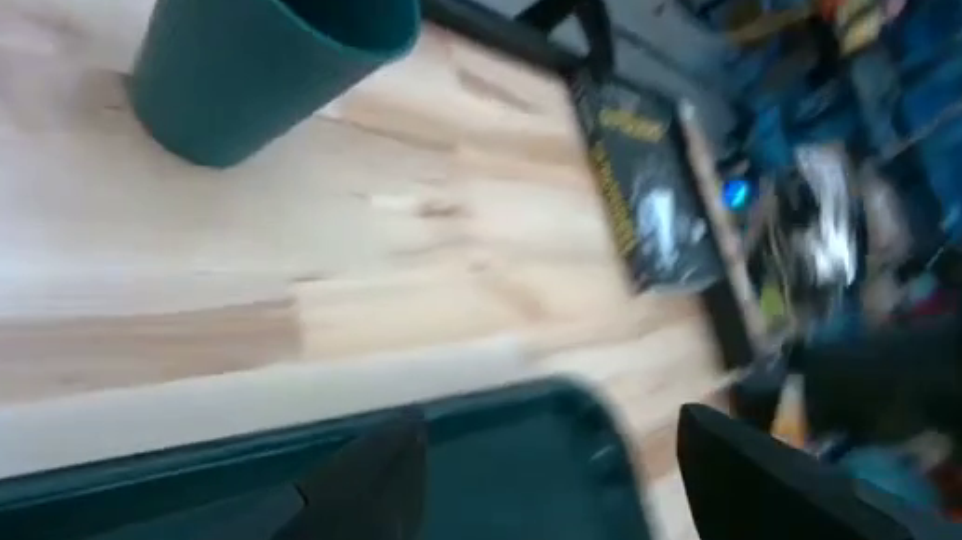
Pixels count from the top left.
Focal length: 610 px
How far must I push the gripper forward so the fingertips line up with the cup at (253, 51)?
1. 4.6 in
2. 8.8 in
1
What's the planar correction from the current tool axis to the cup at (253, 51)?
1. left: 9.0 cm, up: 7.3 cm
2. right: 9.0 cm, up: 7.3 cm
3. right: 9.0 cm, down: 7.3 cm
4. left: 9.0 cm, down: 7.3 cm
1
